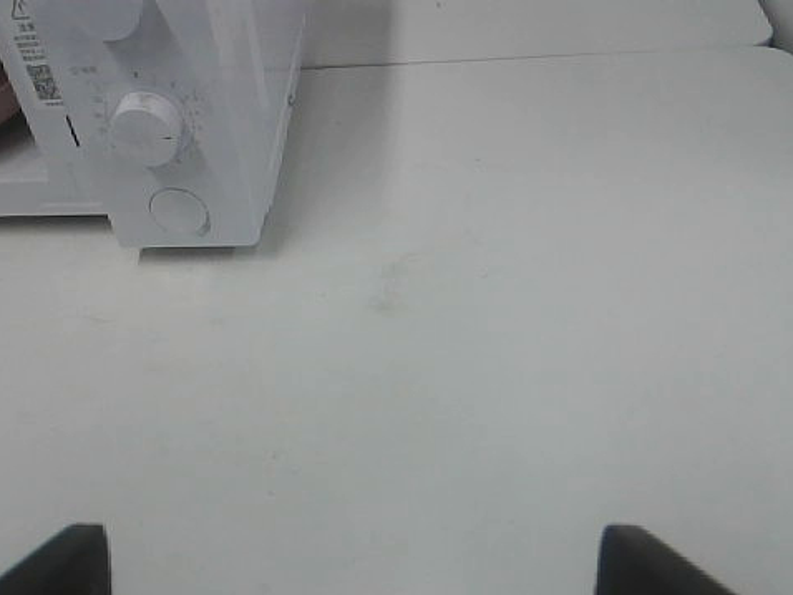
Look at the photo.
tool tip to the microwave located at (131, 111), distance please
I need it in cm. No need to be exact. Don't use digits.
Thirty-eight centimetres

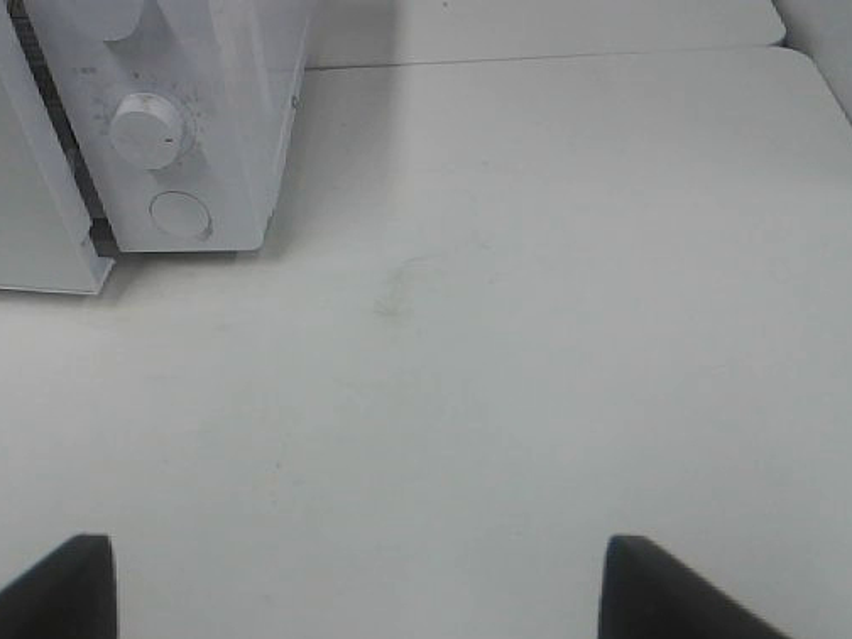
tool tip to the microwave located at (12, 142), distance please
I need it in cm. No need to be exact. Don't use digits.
Forty-one centimetres

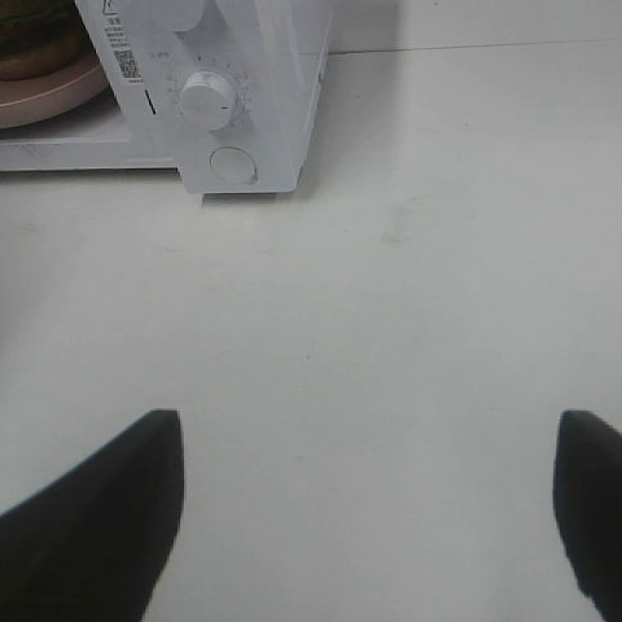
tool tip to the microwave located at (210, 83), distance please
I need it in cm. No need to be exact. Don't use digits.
Thirty-eight centimetres

